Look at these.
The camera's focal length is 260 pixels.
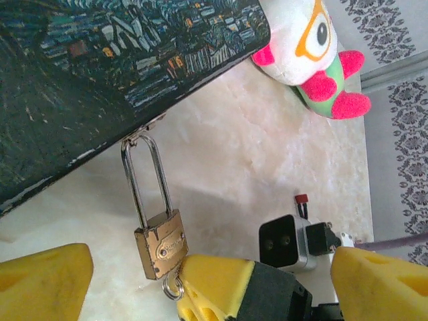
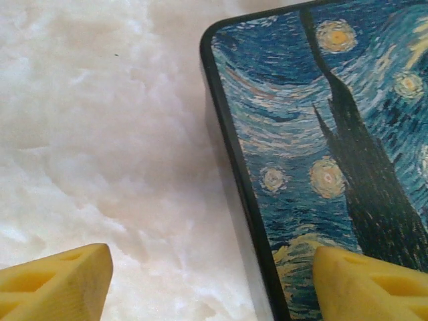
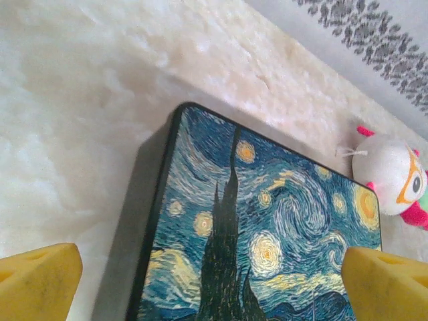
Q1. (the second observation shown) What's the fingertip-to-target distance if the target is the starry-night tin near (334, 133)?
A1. I estimate 6.9 cm.

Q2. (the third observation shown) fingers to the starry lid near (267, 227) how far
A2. The fingertips are 10.4 cm from the starry lid near (267, 227).

